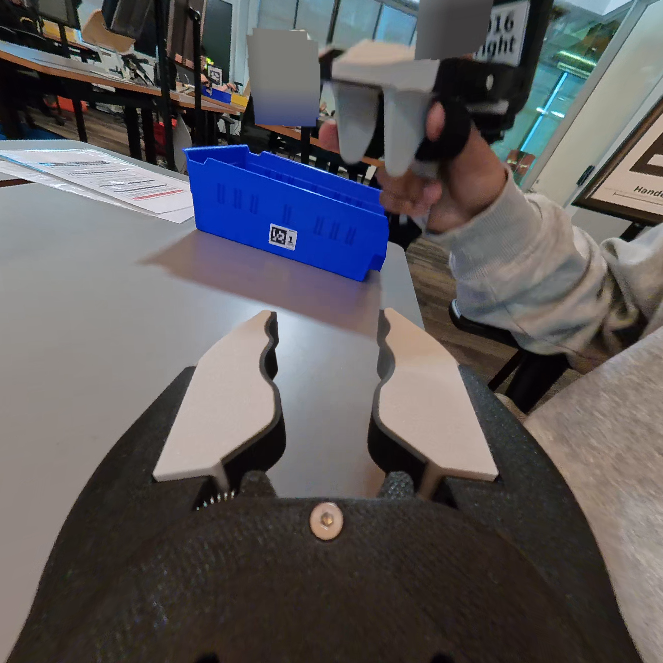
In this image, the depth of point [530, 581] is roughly four centimetres.
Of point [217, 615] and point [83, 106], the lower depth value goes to point [217, 615].
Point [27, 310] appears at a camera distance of twenty-two centimetres.
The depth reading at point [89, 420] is seventeen centimetres.
